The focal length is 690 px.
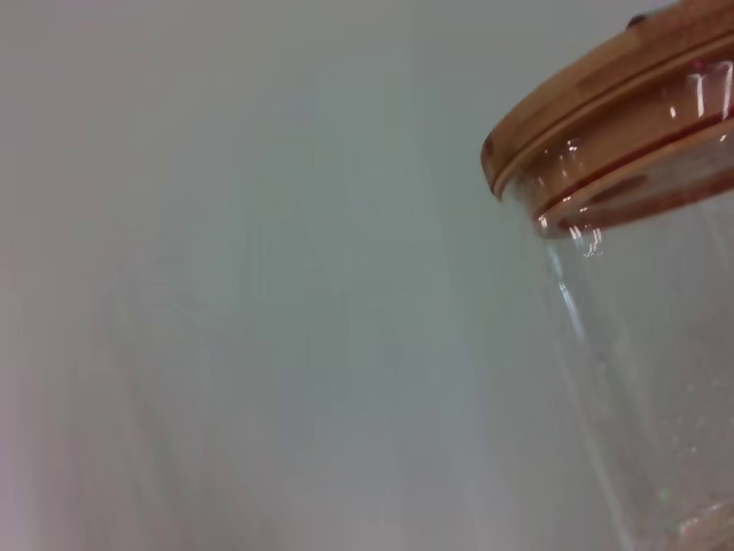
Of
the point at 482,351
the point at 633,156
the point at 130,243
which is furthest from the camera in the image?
the point at 130,243

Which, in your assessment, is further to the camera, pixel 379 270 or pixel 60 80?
pixel 60 80

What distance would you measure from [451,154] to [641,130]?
0.645ft

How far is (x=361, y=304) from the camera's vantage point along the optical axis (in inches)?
16.14

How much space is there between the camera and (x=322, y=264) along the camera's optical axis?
41.8cm

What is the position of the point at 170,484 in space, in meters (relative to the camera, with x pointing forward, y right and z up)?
(0.457, -0.134, -0.136)

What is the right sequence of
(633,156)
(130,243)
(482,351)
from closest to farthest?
(633,156) < (482,351) < (130,243)

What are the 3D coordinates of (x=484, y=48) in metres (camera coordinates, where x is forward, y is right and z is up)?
(0.388, 0.061, 0.127)

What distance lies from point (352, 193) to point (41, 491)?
0.323 meters

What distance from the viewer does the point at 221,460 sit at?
0.443 metres

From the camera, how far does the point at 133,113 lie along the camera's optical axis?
1.532ft

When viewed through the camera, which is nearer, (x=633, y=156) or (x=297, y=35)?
(x=633, y=156)

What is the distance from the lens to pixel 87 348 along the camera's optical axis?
0.487 m

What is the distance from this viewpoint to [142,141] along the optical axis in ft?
1.523

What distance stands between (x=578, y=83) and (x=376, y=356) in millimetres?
232

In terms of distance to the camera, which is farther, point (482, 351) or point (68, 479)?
point (68, 479)

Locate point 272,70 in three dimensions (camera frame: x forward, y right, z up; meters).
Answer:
(0.432, -0.063, 0.128)

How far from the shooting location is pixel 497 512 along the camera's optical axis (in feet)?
1.271

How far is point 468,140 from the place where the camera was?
1.281 feet

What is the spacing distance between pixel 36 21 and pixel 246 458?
0.345 metres

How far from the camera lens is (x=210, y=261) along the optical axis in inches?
17.50

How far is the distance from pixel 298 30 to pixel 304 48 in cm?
1.3

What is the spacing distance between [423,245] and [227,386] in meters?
0.155
